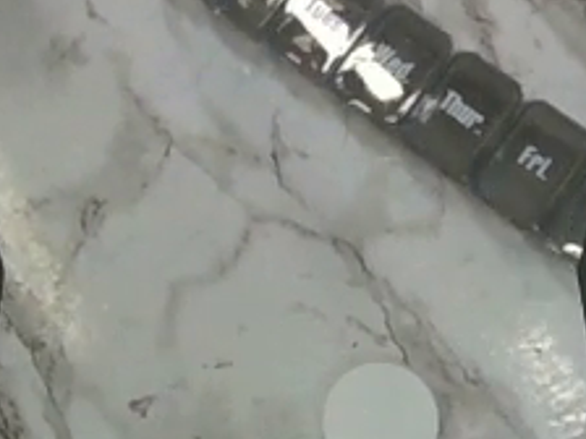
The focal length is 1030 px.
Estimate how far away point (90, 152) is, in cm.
37.2
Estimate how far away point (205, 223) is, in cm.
36.5
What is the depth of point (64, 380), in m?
0.36
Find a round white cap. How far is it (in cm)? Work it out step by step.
Location: (383, 408)
Edges: (325, 423), (438, 423)
Apparent size = 438 − 325 = 113 px
Physical size ≈ 3.8 cm
Distance from the camera = focal length × physical size / apparent size = 1030 × 3.8 / 113 = 34.6 cm
